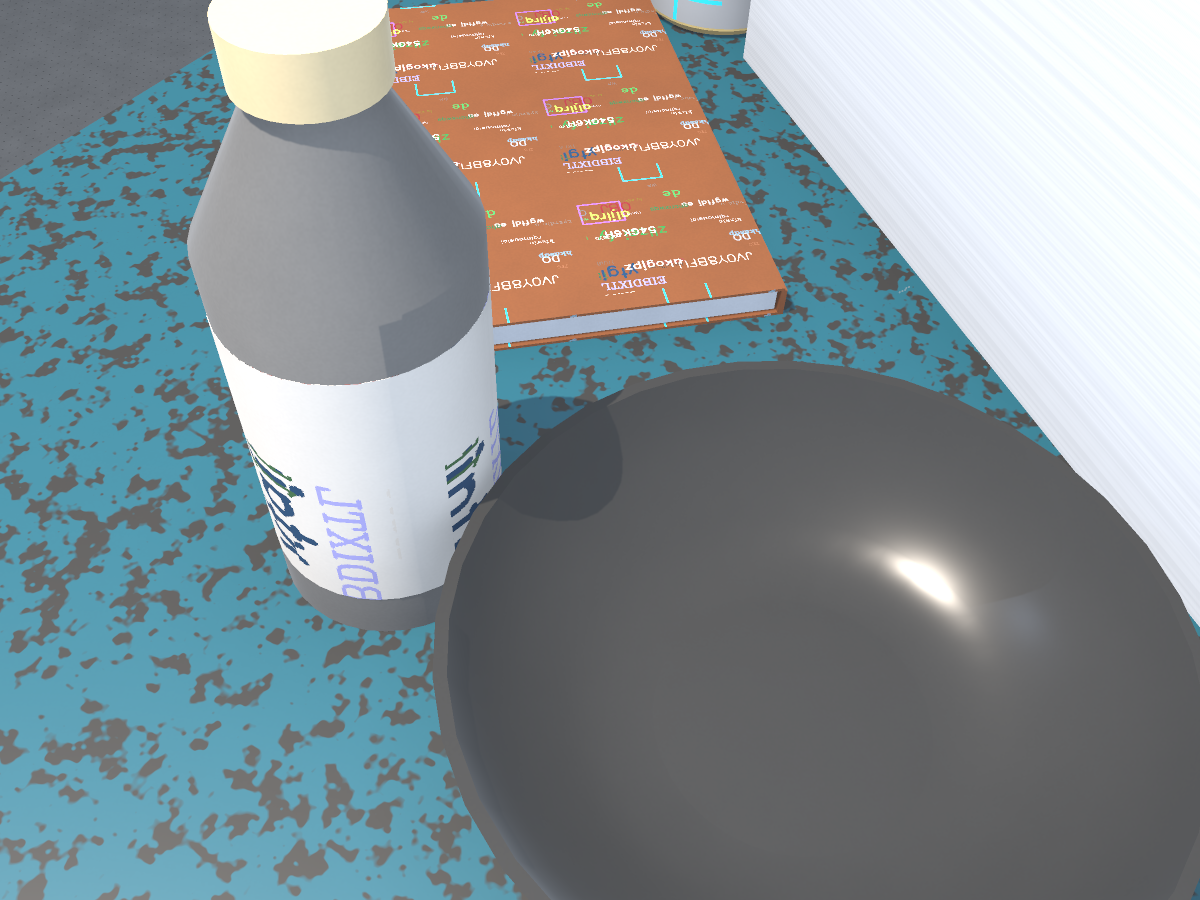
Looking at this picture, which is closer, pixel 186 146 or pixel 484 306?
pixel 484 306

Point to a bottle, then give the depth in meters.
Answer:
[347,308], 0.209 meters

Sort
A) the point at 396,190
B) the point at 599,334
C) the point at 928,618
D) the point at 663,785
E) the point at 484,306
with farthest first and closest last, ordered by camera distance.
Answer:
1. the point at 599,334
2. the point at 928,618
3. the point at 663,785
4. the point at 484,306
5. the point at 396,190

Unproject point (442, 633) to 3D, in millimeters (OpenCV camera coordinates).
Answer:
(-34, 39, 242)

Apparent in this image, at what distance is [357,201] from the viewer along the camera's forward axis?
0.666ft

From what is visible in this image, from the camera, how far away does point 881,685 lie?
0.920 feet

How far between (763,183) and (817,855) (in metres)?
0.251

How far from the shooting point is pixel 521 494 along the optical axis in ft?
0.898

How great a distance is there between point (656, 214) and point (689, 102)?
0.070 metres

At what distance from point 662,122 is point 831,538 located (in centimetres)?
19.1

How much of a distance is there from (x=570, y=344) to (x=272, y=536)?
111mm

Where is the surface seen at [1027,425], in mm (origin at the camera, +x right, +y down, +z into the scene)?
(129, -7, 343)

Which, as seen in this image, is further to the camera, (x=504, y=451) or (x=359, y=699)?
(x=504, y=451)

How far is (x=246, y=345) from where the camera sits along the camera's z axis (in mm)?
219

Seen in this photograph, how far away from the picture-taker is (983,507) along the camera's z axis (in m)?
0.291

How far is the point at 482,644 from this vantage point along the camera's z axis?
25.6cm

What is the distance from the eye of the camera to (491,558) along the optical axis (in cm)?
26.5

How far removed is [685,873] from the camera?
0.247 m
